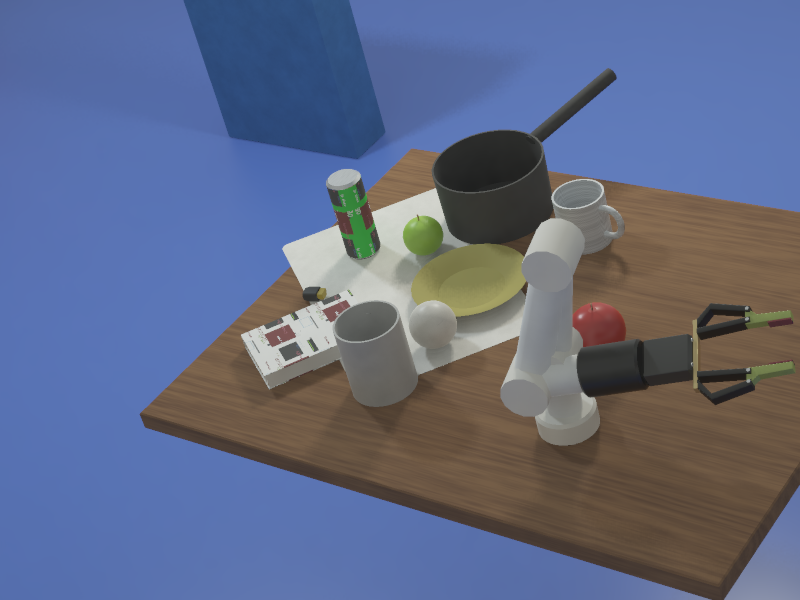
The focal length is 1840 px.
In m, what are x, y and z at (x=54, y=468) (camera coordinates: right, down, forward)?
(-0.677, 0.330, 3.609)

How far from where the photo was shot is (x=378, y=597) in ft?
10.207

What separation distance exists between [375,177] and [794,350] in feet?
6.409

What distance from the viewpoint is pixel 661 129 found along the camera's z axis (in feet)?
13.410

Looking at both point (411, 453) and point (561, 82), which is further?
point (561, 82)

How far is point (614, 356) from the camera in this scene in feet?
7.242

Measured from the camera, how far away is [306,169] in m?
4.308

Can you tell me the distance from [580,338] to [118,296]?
195.7cm

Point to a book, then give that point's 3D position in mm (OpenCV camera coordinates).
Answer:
[297, 341], at (-145, 59, 2596)

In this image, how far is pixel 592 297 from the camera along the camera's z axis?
2.561 meters

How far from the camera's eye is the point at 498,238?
106.79 inches

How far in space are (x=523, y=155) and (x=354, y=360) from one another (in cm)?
53.3

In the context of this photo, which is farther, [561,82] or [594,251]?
[561,82]

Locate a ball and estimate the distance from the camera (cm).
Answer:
(432, 324), 250.5 cm

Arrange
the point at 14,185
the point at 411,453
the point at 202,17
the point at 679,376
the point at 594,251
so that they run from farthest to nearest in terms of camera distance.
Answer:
the point at 14,185 → the point at 202,17 → the point at 594,251 → the point at 411,453 → the point at 679,376

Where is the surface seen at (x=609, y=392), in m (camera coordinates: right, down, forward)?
(0.253, 0.112, 2.225)

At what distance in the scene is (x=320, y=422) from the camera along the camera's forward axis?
8.130ft

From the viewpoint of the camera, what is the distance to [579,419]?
2.304 metres

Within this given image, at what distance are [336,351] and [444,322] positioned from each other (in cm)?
16.8
